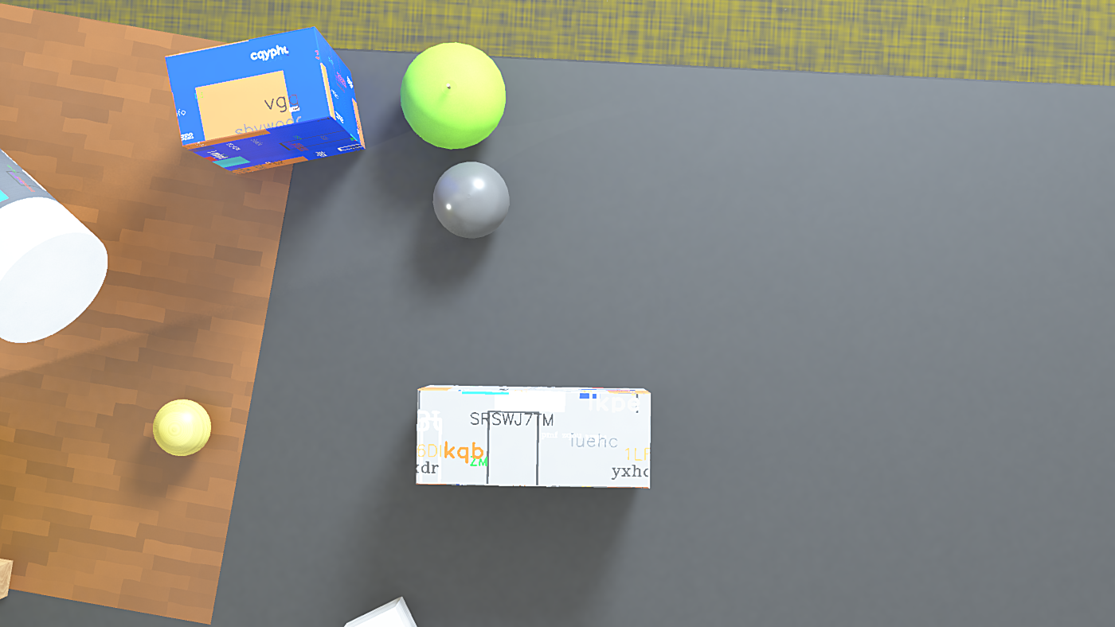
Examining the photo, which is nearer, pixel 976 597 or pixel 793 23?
pixel 976 597

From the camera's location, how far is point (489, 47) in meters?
1.88

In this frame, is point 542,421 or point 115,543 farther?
point 115,543

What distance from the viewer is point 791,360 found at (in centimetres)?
111.3

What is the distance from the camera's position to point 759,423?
1113 millimetres

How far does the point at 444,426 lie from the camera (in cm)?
101.7

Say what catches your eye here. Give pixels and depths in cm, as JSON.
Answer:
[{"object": "ball", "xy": [471, 200], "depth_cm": 106.0}]

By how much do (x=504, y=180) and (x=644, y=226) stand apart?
11.5cm

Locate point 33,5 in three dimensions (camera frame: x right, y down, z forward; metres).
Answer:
(-0.684, -0.402, 1.880)

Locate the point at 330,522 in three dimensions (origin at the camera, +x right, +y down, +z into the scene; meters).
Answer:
(-0.176, 0.162, 1.113)

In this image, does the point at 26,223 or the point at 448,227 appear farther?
the point at 448,227

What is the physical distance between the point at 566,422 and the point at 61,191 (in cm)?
44.0

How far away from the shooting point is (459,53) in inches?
41.56

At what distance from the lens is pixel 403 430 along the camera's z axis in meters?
1.11

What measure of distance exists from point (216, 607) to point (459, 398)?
10.77 inches

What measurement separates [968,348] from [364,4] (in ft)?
3.44

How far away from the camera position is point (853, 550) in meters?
1.11

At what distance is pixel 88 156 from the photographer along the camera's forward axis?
3.671 feet
